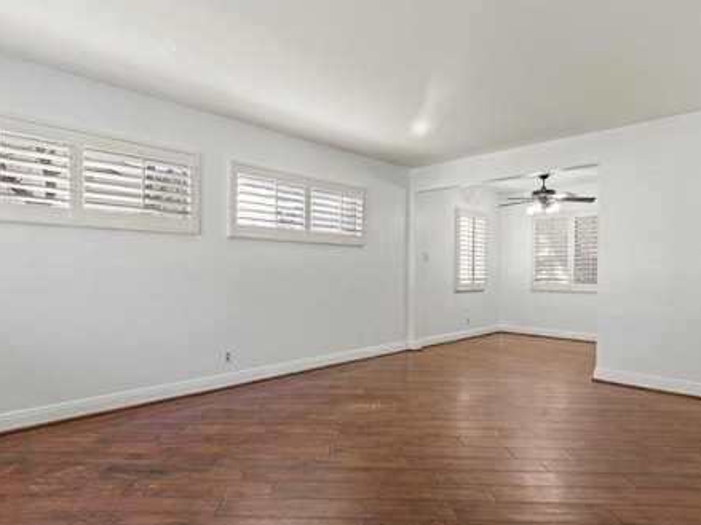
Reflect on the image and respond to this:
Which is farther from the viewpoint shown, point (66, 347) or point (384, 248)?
point (384, 248)

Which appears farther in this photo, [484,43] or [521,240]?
[521,240]

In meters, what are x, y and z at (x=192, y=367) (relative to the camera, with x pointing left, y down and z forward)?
(1.45, 0.97, 3.74)

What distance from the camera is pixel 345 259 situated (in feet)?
17.1

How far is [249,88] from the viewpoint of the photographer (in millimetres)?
3400

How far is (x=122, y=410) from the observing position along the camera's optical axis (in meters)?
3.25

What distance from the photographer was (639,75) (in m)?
3.29

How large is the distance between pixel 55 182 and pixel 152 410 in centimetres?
190

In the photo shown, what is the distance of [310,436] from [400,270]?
3.50 meters

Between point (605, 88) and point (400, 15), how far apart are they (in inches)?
80.3

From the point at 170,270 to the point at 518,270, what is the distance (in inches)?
256

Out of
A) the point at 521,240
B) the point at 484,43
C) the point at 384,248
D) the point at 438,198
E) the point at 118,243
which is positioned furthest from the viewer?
the point at 521,240

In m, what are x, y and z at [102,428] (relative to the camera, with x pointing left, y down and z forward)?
(1.77, 1.19, 2.88)

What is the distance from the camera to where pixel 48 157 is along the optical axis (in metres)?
2.99

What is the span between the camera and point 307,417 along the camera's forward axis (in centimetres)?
319

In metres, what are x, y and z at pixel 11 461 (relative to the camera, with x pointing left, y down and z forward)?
(1.98, 1.17, 2.32)

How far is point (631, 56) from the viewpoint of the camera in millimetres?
2997

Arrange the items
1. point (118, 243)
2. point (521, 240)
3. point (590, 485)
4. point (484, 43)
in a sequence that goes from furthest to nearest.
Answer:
point (521, 240), point (118, 243), point (484, 43), point (590, 485)

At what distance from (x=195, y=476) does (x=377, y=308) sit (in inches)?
145

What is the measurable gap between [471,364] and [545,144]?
2.69 meters

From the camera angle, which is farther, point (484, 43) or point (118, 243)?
point (118, 243)

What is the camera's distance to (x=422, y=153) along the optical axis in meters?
5.33

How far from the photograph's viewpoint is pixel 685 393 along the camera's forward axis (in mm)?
4042
